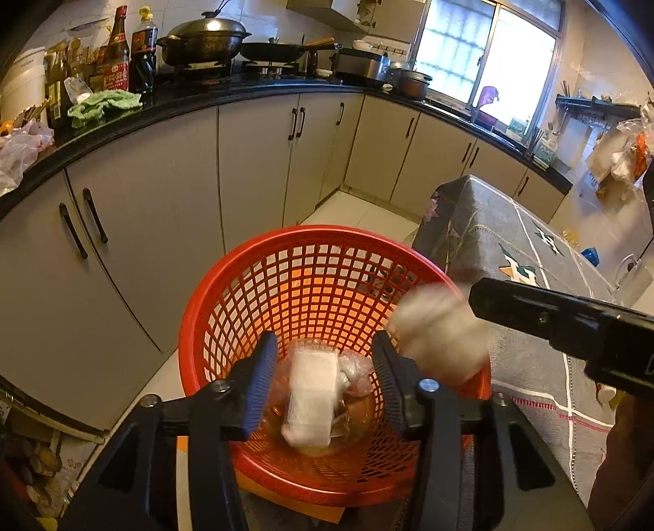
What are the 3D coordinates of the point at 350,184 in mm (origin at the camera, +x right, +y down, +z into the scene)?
(176, -620, 1709)

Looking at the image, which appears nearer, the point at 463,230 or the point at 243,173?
the point at 463,230

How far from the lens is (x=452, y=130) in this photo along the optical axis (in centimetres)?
116.6

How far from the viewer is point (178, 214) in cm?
54.9

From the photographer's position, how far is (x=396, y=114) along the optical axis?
1.257 metres

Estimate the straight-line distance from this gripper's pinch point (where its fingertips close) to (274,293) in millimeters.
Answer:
113

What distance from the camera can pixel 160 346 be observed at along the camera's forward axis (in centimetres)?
67.6

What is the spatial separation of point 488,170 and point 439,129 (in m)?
0.386

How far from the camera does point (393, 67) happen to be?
129.6cm

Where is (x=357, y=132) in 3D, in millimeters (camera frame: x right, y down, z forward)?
(208, -901, 1443)

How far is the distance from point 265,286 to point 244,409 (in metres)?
0.156

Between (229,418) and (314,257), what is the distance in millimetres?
176

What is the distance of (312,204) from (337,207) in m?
0.238

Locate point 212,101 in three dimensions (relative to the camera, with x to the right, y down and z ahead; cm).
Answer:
(-26.7, -40.4, 45.1)

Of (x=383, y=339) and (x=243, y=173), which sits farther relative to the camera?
(x=243, y=173)

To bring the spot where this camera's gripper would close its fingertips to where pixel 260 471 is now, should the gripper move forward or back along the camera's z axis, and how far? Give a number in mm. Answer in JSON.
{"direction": "back", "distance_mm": 45}

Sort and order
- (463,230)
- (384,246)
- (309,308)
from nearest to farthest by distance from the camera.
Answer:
(384,246) → (309,308) → (463,230)

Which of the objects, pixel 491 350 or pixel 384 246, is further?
pixel 384 246

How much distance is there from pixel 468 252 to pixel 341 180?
1511mm

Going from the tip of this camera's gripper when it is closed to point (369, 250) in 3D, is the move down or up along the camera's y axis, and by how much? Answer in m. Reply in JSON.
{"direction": "up", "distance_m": 0.055}

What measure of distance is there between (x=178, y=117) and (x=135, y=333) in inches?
22.38

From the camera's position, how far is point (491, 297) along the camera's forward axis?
8.2 cm

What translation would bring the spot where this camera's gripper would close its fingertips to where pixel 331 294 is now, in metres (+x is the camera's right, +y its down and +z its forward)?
(0.006, -0.013, 0.117)

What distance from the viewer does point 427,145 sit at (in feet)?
4.236

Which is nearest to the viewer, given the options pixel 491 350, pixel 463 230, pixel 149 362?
pixel 491 350

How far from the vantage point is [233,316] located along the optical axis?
0.676ft

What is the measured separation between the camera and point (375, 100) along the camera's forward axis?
1.249 meters
